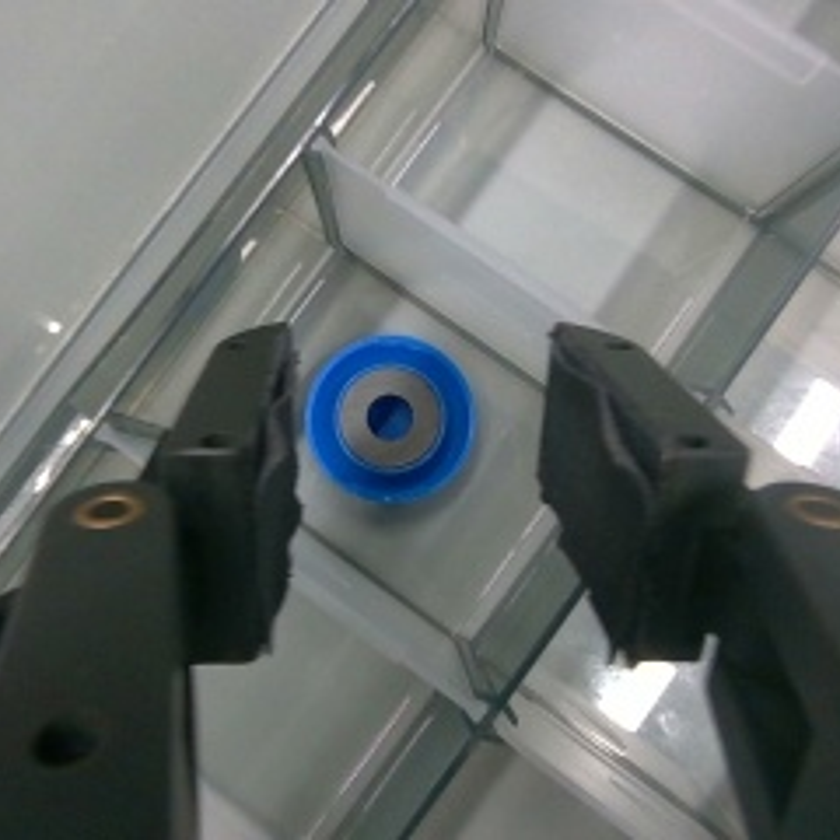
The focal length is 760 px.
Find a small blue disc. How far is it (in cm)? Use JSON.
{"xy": [390, 414], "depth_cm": 13.7}
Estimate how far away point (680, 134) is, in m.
0.134
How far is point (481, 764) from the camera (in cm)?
13.4
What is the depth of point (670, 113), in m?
0.131
